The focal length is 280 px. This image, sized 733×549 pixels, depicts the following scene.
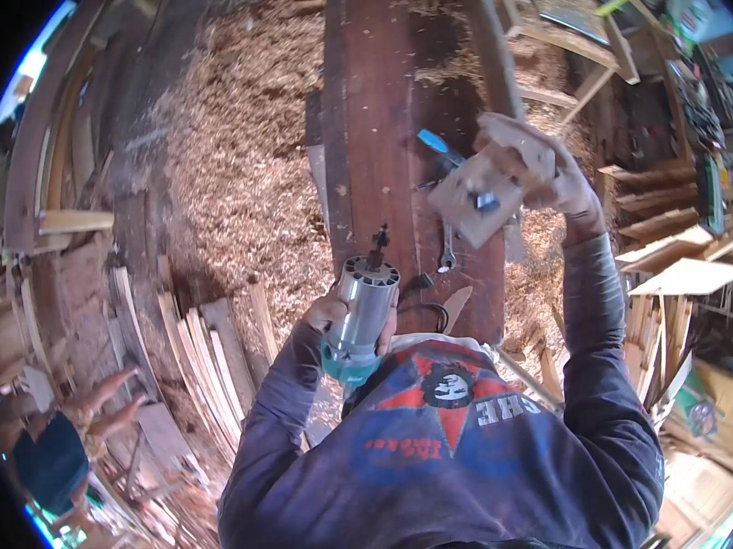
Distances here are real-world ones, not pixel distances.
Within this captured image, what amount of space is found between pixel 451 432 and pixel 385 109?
2.122 feet

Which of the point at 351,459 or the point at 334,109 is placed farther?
the point at 334,109

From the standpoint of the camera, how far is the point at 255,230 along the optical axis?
1.349 meters

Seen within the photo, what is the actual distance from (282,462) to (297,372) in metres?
0.158

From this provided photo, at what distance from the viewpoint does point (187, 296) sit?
1401mm

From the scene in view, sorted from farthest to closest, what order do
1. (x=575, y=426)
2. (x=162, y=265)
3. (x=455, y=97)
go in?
1. (x=162, y=265)
2. (x=455, y=97)
3. (x=575, y=426)

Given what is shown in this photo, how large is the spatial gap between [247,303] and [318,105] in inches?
44.34

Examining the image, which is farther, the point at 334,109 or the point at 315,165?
the point at 315,165

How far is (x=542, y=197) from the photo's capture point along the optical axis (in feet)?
0.736

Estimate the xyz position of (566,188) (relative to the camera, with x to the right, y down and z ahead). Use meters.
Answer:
(0.189, -0.085, 0.211)

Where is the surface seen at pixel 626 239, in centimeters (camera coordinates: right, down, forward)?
(188.7, -27.5, 138.3)

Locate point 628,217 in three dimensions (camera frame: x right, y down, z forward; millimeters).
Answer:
(1759, -411, 1251)

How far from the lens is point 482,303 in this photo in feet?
2.092

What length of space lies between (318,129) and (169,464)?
2492 millimetres

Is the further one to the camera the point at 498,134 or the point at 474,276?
the point at 474,276

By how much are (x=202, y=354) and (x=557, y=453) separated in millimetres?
1620

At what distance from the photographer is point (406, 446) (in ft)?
0.796

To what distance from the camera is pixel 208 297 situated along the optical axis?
1.412m

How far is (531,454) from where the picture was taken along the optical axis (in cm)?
18.8

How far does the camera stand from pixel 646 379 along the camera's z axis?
116.8 cm

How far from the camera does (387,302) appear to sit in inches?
12.90

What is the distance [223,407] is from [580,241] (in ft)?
5.800

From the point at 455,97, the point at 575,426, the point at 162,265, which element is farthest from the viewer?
the point at 162,265
